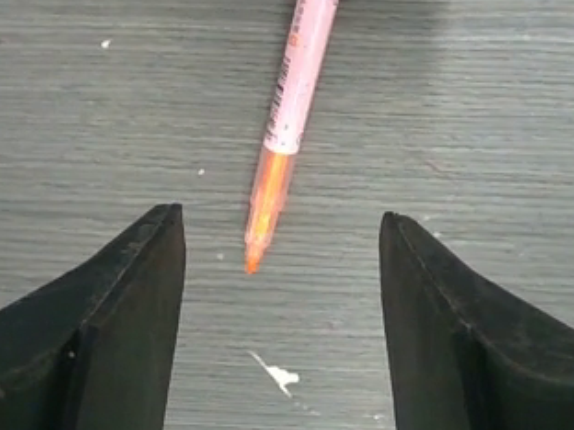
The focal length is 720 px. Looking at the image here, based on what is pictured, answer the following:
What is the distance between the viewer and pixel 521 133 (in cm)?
19.8

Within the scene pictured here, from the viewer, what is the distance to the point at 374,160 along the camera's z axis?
8.09 inches

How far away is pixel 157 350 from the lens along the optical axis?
120 millimetres

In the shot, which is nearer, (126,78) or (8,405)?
(8,405)

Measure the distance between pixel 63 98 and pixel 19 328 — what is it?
12.9 centimetres

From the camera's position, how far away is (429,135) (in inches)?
7.88

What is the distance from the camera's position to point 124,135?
0.21 meters

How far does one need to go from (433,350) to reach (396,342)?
0.03 m

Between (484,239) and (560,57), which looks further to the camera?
(484,239)

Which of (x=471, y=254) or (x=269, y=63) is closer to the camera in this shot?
(x=269, y=63)

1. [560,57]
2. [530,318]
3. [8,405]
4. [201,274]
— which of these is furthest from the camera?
[201,274]

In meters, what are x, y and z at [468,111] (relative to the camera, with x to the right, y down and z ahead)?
(0.050, -0.029, 0.195)

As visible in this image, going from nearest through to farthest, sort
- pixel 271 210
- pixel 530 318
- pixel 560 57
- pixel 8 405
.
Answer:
pixel 8 405, pixel 530 318, pixel 560 57, pixel 271 210

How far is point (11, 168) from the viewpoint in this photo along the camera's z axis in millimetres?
214

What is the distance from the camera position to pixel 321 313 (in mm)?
237

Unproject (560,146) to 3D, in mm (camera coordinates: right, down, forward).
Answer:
(76, -19, 199)

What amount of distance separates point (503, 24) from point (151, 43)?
0.304ft

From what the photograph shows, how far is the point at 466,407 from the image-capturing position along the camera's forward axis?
8.3 centimetres

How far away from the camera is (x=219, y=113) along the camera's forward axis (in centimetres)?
20.0

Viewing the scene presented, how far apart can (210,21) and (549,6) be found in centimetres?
8.7

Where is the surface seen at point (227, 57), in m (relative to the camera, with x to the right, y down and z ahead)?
(-0.016, -0.042, 0.191)

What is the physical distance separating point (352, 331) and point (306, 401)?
36 millimetres

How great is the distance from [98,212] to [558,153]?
136 millimetres
